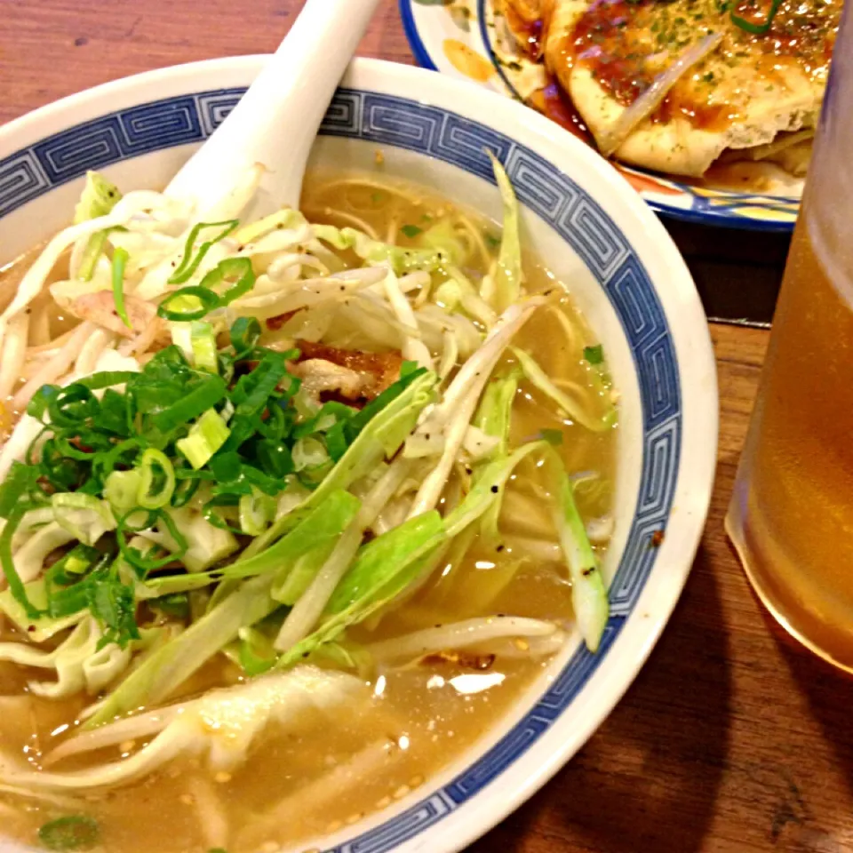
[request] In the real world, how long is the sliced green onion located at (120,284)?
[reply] 0.021m.
